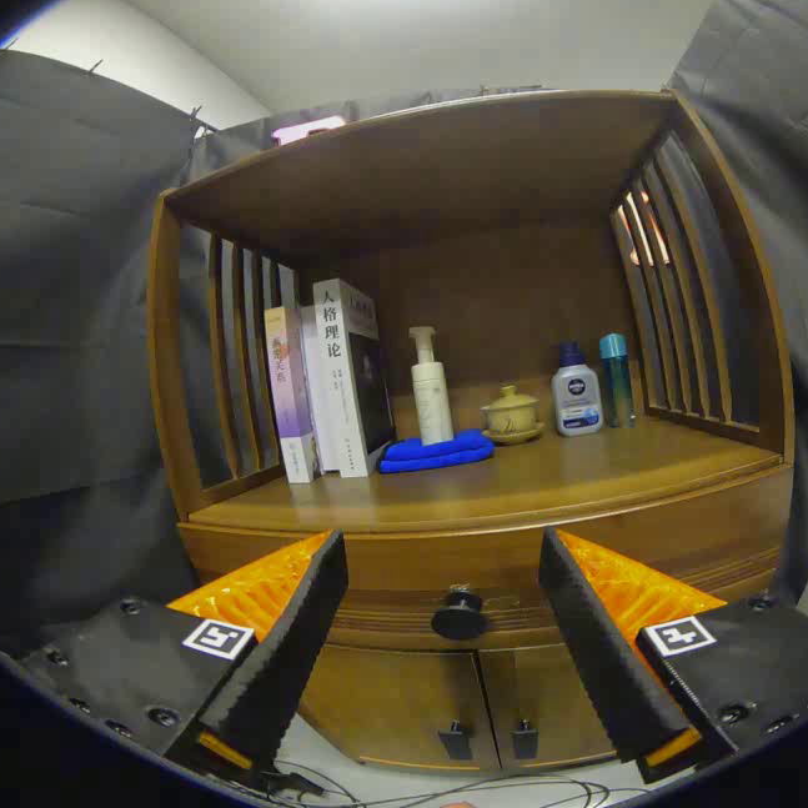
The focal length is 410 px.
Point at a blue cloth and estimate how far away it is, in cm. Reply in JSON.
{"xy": [408, 456], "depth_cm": 46.8}
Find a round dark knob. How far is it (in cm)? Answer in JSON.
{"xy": [458, 622], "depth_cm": 22.5}
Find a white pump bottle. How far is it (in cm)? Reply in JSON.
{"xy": [431, 397], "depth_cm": 53.9}
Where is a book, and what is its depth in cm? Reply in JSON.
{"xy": [347, 319], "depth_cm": 49.7}
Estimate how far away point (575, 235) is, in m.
0.61
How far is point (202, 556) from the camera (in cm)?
29.8
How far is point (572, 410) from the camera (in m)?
0.52
